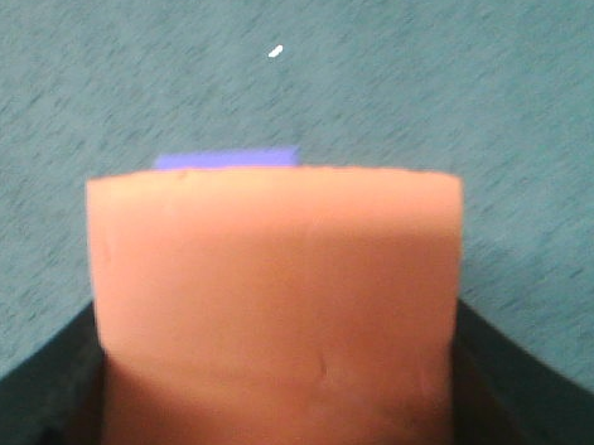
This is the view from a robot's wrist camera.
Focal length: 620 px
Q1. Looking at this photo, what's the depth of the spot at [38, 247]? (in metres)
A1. Roughly 0.316 metres.

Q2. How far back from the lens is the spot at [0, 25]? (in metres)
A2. Approximately 0.391 metres.

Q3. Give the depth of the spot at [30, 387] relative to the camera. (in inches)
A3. It's about 3.1 inches away.

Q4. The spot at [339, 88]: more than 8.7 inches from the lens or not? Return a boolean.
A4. True

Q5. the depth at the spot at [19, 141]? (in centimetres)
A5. About 34.7 centimetres from the camera.

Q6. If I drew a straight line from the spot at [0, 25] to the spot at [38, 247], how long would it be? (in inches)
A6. Somewhere around 6.7 inches.

